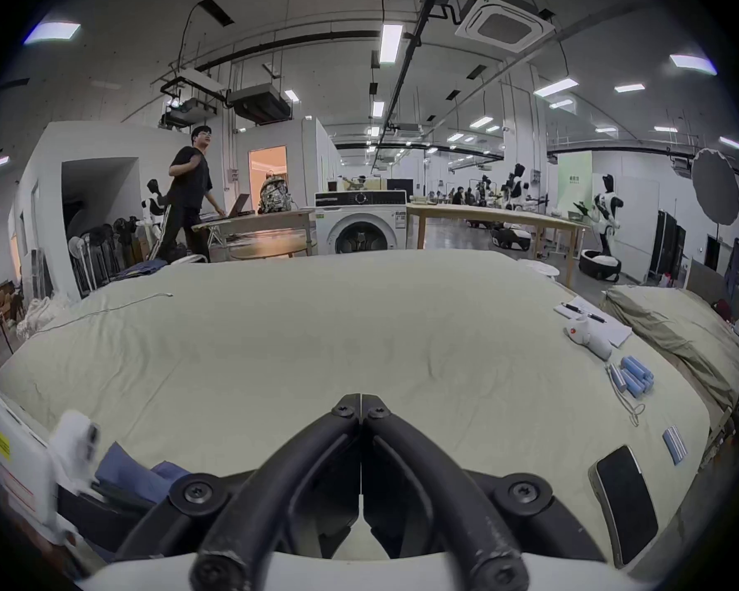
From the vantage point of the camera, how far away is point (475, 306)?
53.3 cm

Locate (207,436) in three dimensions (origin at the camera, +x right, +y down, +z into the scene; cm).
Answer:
(-20.6, 18.3, 22.0)

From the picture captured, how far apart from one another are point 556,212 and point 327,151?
260.01 inches

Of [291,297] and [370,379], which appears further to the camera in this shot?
[291,297]

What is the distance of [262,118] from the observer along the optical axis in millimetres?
4448

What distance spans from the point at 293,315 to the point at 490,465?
45.8cm

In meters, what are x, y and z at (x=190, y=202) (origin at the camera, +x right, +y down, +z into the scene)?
(-1.506, -0.788, 1.512)

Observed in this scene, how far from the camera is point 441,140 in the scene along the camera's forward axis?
22.943 feet

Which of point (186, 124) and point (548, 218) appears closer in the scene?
point (548, 218)

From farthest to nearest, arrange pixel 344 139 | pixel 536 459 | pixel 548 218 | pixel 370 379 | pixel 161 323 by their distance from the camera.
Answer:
pixel 344 139 > pixel 548 218 > pixel 161 323 > pixel 370 379 > pixel 536 459

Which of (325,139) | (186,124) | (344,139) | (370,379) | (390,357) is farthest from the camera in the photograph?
(344,139)

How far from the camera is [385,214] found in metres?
1.448

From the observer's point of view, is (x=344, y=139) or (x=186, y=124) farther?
(x=344, y=139)

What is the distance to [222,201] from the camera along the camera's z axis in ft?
16.492

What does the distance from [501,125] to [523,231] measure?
15.127 feet

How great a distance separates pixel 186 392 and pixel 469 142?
9290mm

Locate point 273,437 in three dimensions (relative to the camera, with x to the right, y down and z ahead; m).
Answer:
(-0.115, 0.174, 0.237)

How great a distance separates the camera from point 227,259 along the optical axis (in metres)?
1.798

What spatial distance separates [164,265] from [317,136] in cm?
606.1

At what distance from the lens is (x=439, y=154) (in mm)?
6847

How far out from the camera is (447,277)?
718 mm

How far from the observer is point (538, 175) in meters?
4.735

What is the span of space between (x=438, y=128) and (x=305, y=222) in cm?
814.1
